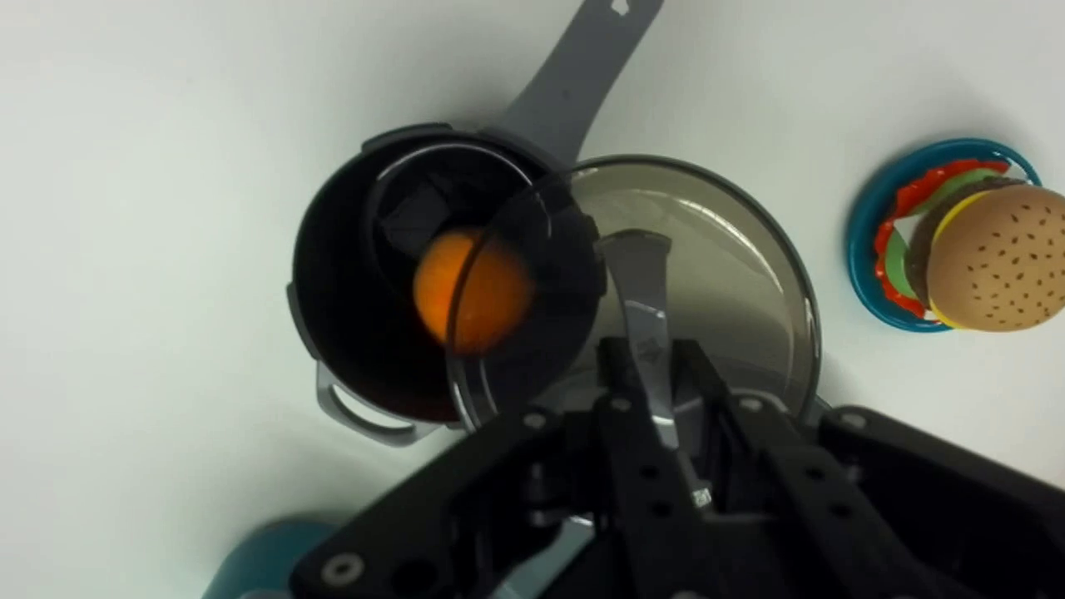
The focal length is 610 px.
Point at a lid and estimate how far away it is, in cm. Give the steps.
Position in the image: (737, 302)
Endpoints: (456, 295), (808, 280)
Apparent size = √((808 - 456)² + (295 - 280)²) = 352 px
Actual size ≈ 10.6 cm
Depth = focal length · actual size / apparent size = 610 · 10.6 / 352 = 18.4 cm
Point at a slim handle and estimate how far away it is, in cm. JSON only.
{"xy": [549, 117], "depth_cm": 28.8}
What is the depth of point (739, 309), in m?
0.185
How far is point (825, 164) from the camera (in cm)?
30.8
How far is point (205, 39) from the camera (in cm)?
26.5
